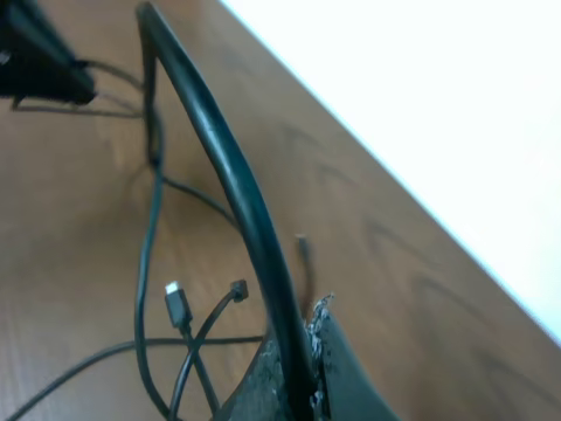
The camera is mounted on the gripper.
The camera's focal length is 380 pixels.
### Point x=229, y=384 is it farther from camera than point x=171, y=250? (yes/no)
No.

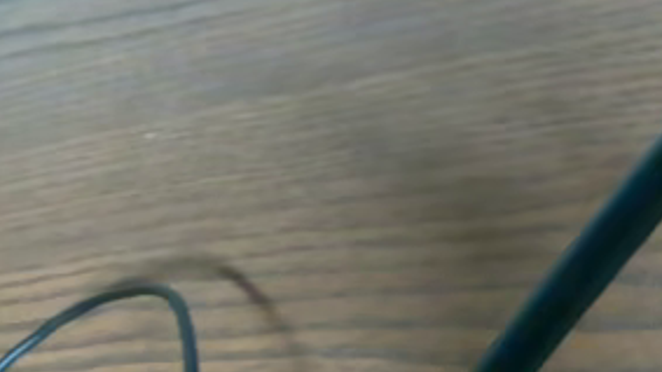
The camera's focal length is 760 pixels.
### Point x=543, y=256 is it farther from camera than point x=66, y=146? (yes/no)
No.

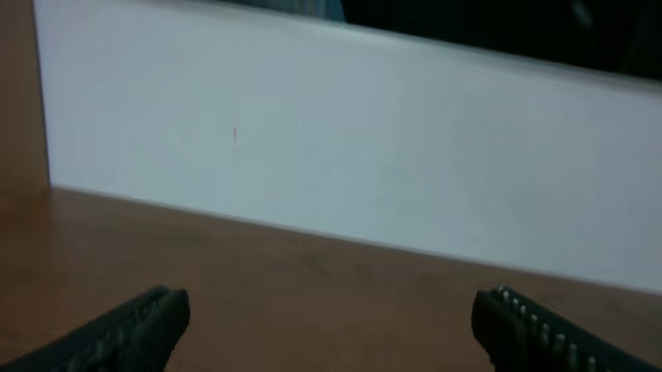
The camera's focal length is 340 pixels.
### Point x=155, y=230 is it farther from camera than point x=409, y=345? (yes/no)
Yes.

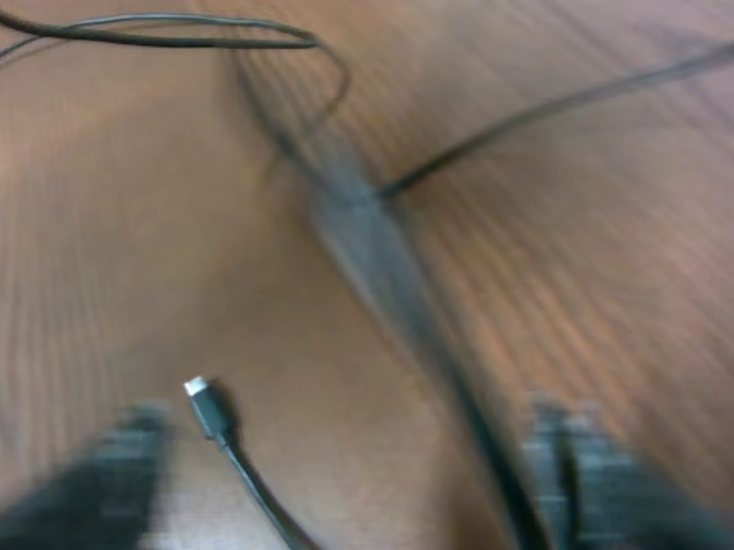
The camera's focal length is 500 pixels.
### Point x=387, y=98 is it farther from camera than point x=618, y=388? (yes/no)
Yes.

